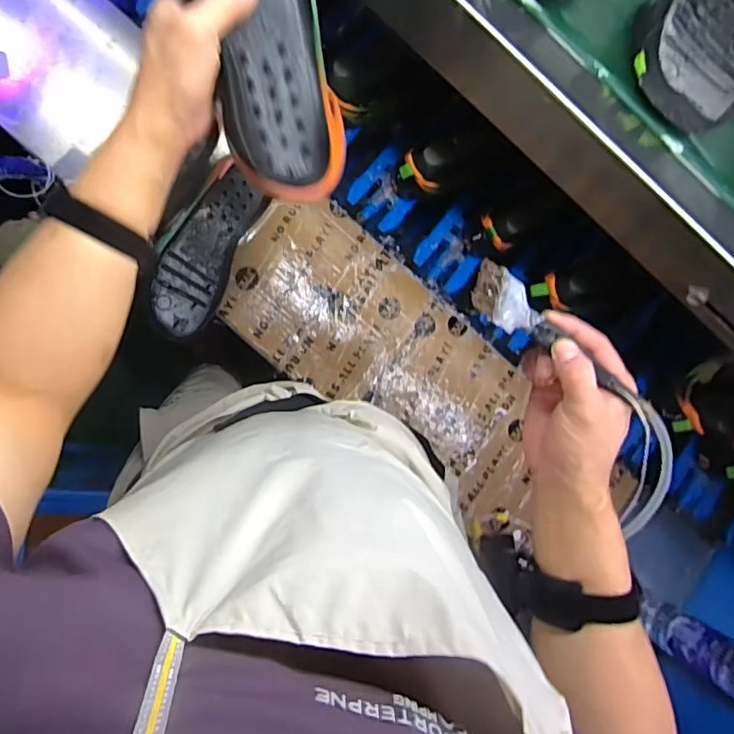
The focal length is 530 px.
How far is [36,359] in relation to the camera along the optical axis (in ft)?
1.111

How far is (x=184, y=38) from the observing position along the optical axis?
319 mm

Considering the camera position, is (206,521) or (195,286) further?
(195,286)

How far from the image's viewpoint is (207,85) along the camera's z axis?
0.352 metres

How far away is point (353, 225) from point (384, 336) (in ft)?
0.566

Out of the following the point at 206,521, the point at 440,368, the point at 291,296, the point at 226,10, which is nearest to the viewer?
the point at 206,521

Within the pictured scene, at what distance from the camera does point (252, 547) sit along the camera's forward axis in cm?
26.2

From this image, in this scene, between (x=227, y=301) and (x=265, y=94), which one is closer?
(x=265, y=94)

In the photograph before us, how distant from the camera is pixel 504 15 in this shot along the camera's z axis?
1.417 feet

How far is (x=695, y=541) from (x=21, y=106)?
4.256ft

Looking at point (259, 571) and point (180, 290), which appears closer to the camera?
point (259, 571)

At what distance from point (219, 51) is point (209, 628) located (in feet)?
1.157

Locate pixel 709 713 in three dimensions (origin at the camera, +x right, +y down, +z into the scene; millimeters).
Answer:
(471, 484, 875)

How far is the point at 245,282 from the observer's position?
0.738 m

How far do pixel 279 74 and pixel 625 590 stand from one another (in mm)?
474

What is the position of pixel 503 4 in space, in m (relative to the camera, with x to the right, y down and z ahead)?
(0.109, -0.301, 0.426)

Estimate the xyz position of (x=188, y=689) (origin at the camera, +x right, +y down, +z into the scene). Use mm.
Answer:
(-67, 115, 198)

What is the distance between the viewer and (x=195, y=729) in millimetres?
189

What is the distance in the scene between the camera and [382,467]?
0.386m

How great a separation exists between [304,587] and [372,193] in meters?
0.700

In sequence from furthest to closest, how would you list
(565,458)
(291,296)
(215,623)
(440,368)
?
(440,368) > (291,296) > (565,458) > (215,623)

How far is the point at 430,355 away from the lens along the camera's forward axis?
83.3 cm

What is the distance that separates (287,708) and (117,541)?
10.7 centimetres
